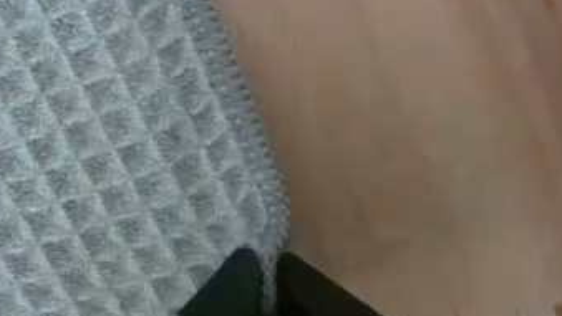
Please tell me the depth of the point at (352,177) as seen from the camera. Report lengths in mm. Roughly is fine.
110 millimeters
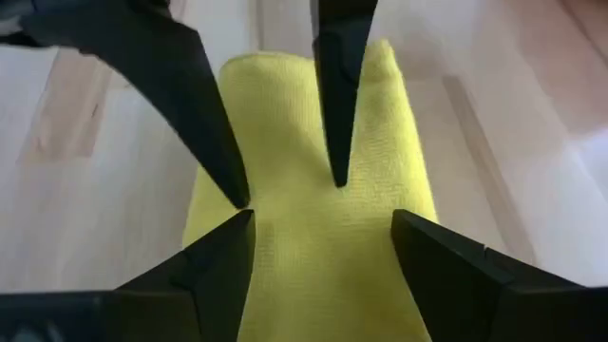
Please tell me the depth of the point at (62,18) as seen from the camera. Report lengths in mm. Roughly is fine.
77 millimeters
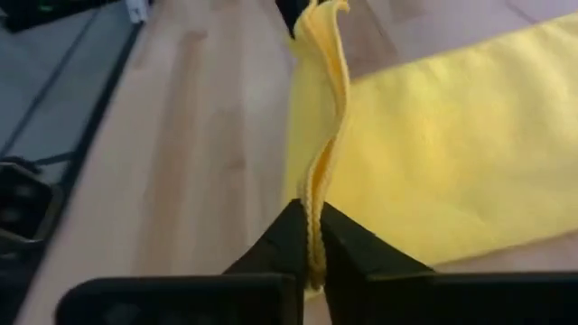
Please tell me the depth of the point at (339,255) as seen from the camera. Report lengths in mm. Roughly is fine.
76 millimeters
